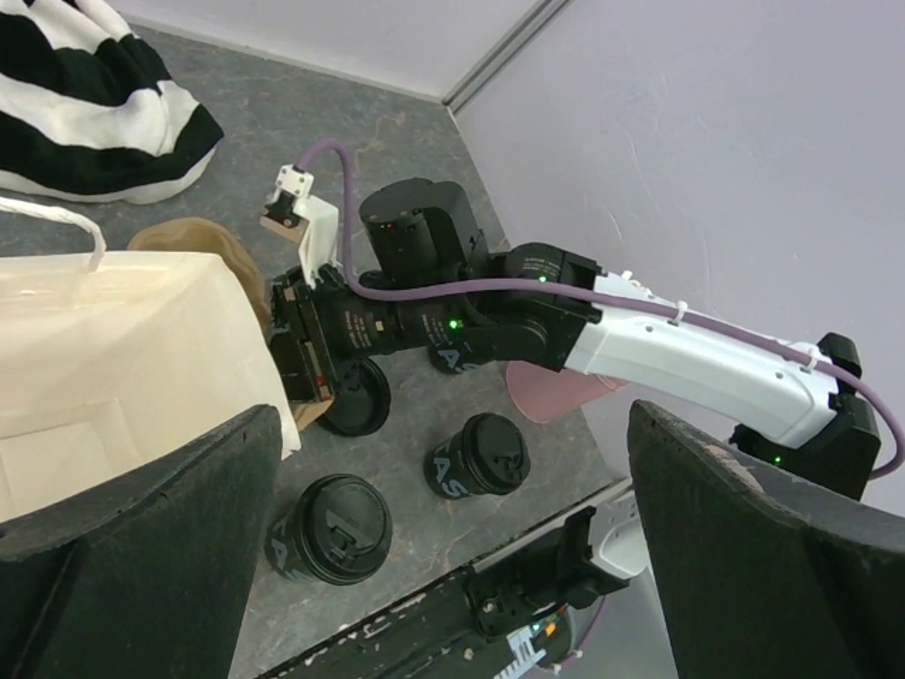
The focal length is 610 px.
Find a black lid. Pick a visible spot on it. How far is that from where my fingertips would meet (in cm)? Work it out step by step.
Where the fingertips would meet: at (451, 418), depth ≈ 14.9 cm
Black lid: at (347, 517), depth ≈ 50.4 cm
Ahead = object depth - fingertip depth = 50.4 - 14.9 = 35.5 cm
Right of the fingertips ≈ -9.1 cm
Down from the fingertips ≈ 12.6 cm
Total distance = sqrt(ahead^2 + right^2 + down^2) = sqrt(35.5^2 + (-9.1)^2 + 12.6^2) = 38.8 cm
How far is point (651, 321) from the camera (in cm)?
41.6
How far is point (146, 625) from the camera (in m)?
0.085
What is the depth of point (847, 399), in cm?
41.4
